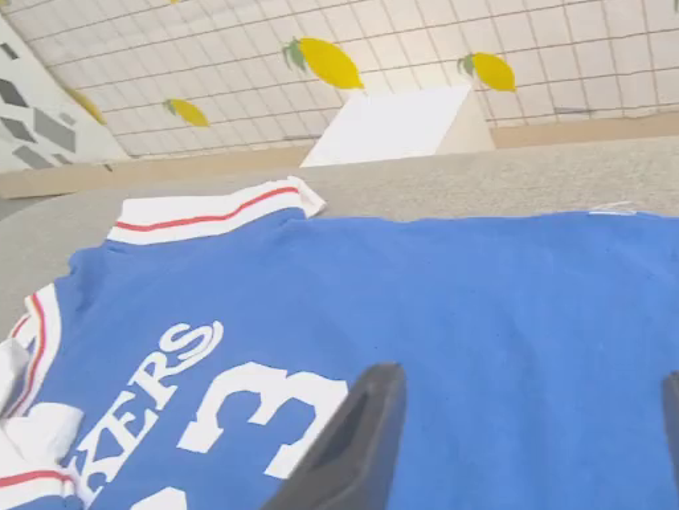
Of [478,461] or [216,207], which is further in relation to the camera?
[216,207]

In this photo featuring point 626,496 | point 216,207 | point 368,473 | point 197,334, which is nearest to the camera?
point 368,473

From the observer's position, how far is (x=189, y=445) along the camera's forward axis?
323 millimetres

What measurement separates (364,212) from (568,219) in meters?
0.147

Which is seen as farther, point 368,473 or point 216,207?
point 216,207

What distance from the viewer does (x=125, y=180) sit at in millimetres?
1572

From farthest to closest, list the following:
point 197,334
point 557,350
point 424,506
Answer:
point 197,334
point 557,350
point 424,506

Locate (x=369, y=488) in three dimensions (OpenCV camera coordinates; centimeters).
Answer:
(0.4, 3.0, 8.3)

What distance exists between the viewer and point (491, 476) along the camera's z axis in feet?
0.773

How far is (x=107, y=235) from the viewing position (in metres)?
0.562

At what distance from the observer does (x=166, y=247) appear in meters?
0.466

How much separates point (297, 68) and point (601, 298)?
35.42 inches

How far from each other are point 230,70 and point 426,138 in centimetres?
42.3

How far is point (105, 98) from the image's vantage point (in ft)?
4.534

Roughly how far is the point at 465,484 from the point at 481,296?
0.330 ft

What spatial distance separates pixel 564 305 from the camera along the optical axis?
0.924 feet

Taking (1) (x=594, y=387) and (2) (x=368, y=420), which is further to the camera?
(1) (x=594, y=387)

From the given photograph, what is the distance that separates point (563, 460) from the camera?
22.5 centimetres

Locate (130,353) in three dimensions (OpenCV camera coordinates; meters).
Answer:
(-0.114, 0.056, 0.401)

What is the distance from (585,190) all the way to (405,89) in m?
0.715

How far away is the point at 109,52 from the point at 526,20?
751 millimetres

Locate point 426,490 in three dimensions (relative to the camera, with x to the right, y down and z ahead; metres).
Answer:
(0.032, 0.090, 0.244)

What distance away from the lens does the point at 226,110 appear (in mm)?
1253
